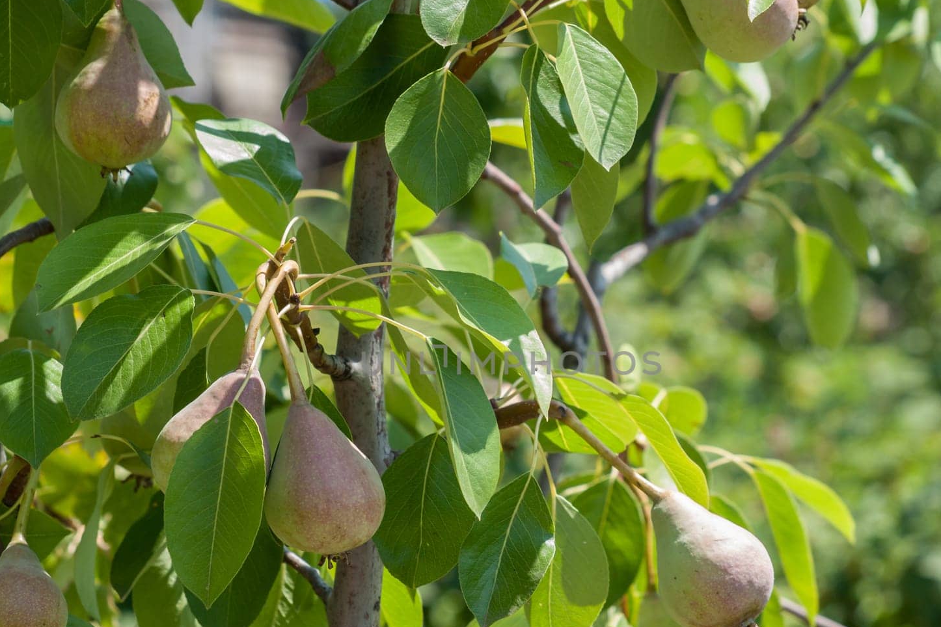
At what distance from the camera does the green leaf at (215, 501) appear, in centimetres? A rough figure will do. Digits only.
56
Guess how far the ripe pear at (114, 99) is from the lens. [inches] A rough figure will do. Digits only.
24
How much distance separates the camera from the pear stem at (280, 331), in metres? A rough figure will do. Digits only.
0.57
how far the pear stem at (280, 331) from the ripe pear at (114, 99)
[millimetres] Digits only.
126
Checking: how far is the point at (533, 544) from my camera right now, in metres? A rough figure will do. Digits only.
0.62
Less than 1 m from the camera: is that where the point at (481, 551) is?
yes
